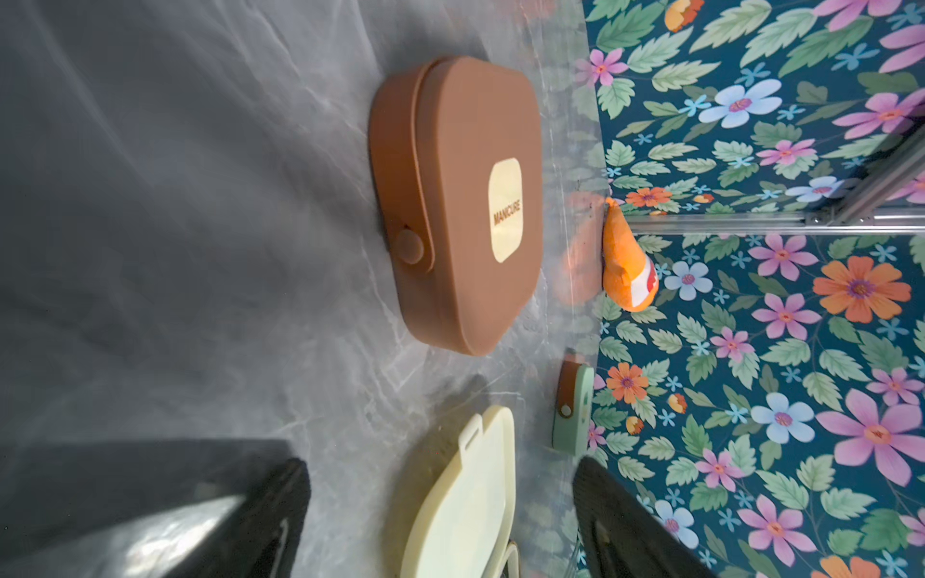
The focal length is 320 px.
aim check on the lid at (x=460, y=531), tolerance 4.5cm
True or false?
false
In this image, how far are the gripper's fingertips from the brown case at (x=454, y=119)?
roughly 10.3cm
How far does the hand have to reach forward to get level with the lid at (x=460, y=531)?
roughly 3.3cm
